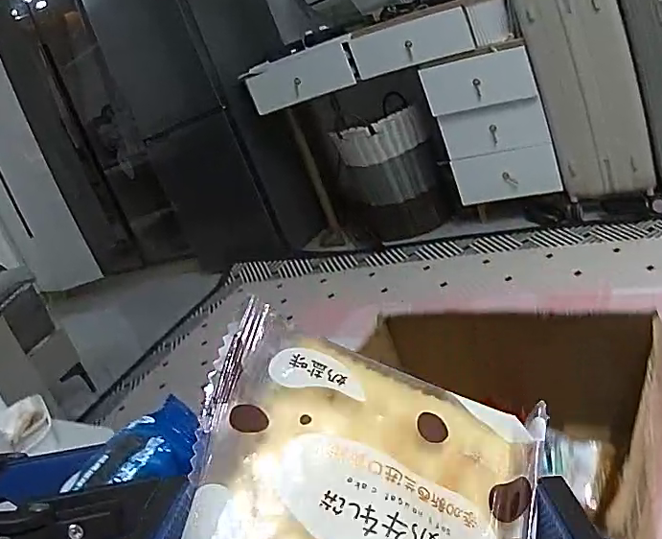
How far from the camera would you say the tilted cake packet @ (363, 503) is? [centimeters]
Depth: 10.0 centimeters.
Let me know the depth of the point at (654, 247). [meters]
1.403 meters.
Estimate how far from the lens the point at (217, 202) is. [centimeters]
That's 232.4 centimeters.
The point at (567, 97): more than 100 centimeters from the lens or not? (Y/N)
Y
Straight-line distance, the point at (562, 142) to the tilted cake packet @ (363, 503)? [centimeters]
Straight line: 174.3 centimeters.
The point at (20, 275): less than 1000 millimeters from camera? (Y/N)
N
